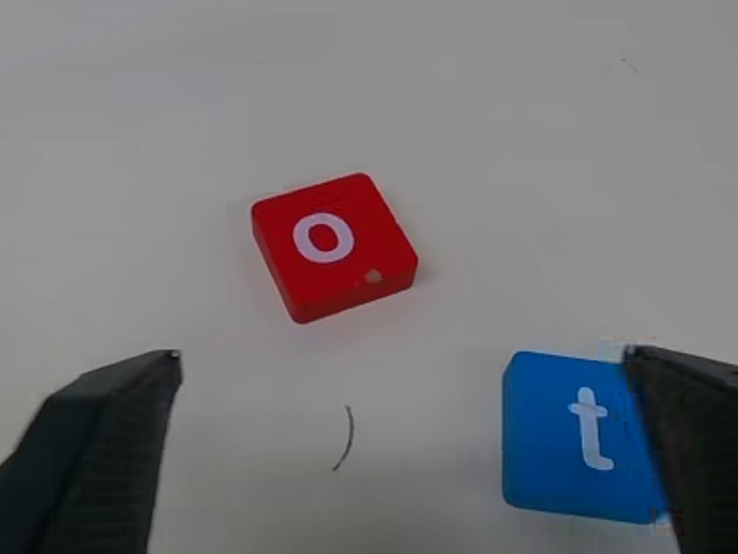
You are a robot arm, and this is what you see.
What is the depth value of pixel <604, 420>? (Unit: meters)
0.155 meters.

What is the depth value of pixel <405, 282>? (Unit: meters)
0.187 meters.

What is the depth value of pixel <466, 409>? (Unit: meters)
0.175 meters.

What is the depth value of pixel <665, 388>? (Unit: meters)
0.097 meters.

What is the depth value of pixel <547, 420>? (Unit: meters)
0.155 meters.

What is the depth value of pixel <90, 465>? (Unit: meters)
0.068 meters.

